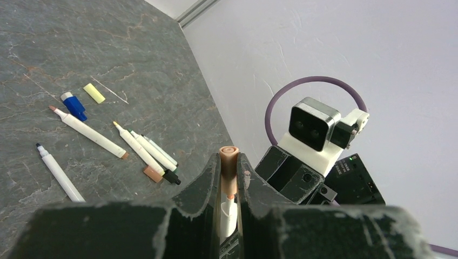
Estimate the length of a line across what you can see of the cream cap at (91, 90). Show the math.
True size ≈ 3.1 cm
Edge pixels: (86, 85), (102, 101)
Size in the image = √((102 − 86)² + (101 − 85)²) = 23 px
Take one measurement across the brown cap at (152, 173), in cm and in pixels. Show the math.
True size ≈ 3.2 cm
Edge pixels: (145, 167), (160, 180)
Size in the image = √((160 − 145)² + (180 − 167)²) = 20 px
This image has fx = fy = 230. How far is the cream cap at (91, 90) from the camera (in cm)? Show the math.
Distance = focal length × true size / size in the image = 230 × 3.1 / 23 = 31.0 cm
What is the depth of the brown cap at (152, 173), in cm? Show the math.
Distance = focal length × true size / size in the image = 230 × 3.2 / 20 = 36.8 cm
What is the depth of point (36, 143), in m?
0.253
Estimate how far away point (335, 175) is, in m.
0.275
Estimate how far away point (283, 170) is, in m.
0.228
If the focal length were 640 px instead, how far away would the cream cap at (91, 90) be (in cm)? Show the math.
Distance = focal length × true size / size in the image = 640 × 3.1 / 23 = 86.3 cm
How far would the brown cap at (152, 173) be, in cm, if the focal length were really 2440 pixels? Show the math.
Distance = focal length × true size / size in the image = 2440 × 3.2 / 20 = 390.4 cm
